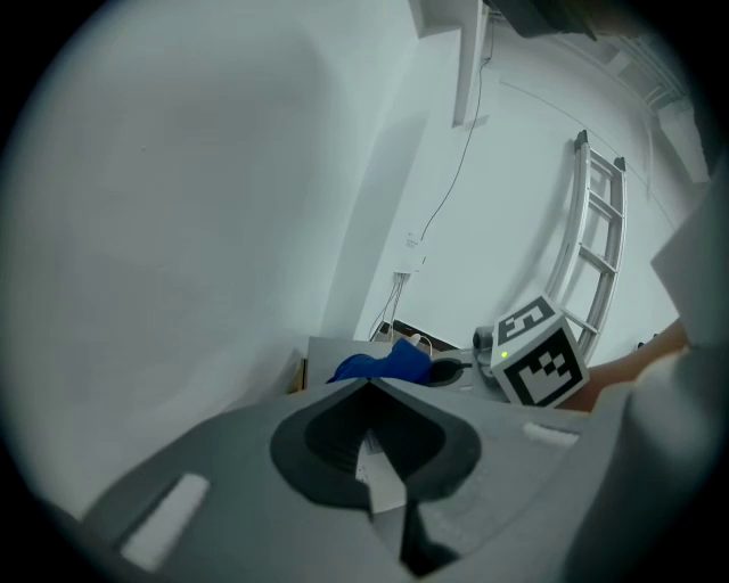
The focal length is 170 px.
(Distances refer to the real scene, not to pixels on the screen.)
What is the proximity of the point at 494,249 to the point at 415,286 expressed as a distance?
586 millimetres

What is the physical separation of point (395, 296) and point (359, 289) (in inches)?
21.07

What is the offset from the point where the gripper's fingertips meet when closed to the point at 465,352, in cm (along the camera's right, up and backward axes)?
(11.1, -1.9, -7.3)

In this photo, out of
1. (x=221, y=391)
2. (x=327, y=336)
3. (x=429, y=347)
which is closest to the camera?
(x=221, y=391)

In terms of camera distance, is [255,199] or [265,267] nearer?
[255,199]

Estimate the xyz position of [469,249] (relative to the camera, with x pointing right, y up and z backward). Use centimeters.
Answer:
(67.4, 27.5, -99.8)

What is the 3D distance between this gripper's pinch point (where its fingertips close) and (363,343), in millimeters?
318

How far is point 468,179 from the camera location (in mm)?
886

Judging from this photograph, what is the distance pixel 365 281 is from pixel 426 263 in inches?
31.06

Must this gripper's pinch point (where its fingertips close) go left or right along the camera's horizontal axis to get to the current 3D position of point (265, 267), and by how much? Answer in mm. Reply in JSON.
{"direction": "left", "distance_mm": 172}

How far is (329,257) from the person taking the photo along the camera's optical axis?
430mm

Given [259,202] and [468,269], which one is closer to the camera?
[259,202]

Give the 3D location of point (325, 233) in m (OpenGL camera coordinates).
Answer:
(-0.091, 0.131, -0.368)

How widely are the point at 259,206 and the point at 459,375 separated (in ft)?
1.036

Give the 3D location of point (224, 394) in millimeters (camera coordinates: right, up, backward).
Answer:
(-276, -201, -250)

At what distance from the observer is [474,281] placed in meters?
1.032

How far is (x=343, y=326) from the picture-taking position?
52.2 centimetres

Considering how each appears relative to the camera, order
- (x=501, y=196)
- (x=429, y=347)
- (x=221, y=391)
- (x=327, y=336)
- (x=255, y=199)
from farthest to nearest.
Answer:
(x=429, y=347) > (x=501, y=196) > (x=327, y=336) > (x=221, y=391) > (x=255, y=199)

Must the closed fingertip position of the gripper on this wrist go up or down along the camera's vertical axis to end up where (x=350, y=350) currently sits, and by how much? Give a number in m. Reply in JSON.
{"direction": "down", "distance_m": 0.080}

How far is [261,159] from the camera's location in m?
0.164

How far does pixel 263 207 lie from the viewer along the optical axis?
0.205 meters

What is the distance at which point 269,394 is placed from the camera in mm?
413

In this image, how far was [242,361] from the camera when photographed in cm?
27.6

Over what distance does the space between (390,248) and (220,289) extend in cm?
42.4

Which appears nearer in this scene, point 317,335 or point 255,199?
point 255,199

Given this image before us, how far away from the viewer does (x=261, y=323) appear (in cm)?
29.7

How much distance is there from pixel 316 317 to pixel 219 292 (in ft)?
1.054
